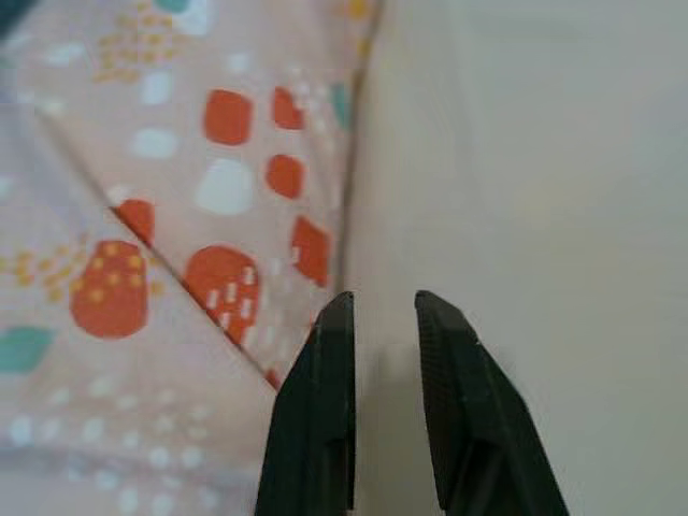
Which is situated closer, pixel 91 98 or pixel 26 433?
pixel 26 433

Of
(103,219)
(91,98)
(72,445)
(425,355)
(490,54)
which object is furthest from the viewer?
(490,54)

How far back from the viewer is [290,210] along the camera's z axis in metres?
0.20

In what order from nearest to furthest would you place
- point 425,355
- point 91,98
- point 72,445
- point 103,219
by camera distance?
point 425,355, point 72,445, point 103,219, point 91,98

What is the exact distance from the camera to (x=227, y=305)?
0.16 meters

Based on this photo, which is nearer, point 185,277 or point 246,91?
point 185,277

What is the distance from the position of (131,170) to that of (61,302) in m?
0.06

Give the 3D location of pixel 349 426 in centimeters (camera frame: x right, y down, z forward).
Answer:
(0.1, 2.8, 7.2)

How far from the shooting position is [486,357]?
0.278 feet

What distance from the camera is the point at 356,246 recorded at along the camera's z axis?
0.734 feet

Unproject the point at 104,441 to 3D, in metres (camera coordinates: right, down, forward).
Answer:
(-0.067, 0.053, 0.124)

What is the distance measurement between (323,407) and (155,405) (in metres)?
0.08

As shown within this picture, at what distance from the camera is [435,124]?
235 millimetres

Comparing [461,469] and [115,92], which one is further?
[115,92]

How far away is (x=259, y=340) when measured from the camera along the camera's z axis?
0.529 feet

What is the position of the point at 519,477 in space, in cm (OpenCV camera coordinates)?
(2.6, 3.3, 6.3)

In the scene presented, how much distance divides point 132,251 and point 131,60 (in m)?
0.10

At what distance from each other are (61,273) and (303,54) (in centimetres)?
17.3

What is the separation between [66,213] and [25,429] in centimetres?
7.0

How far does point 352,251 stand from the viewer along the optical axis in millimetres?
224

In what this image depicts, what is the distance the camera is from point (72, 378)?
130mm

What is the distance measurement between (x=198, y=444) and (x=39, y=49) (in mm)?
199

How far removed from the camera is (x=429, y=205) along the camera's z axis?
21.4cm
